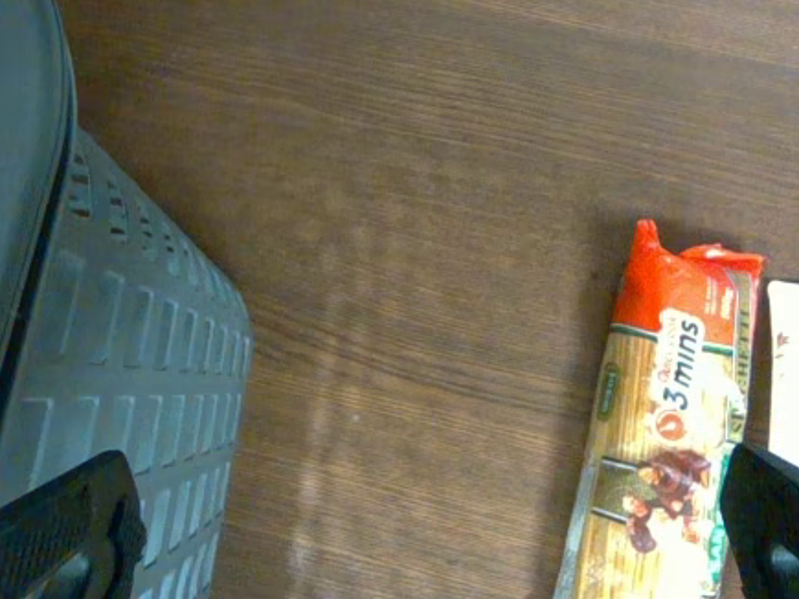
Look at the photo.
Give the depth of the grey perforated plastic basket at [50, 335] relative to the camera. around 14.8 centimeters
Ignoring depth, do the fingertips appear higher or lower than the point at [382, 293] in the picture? lower
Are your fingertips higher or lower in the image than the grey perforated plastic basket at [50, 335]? lower
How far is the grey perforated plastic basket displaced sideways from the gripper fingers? 9.5 centimeters left
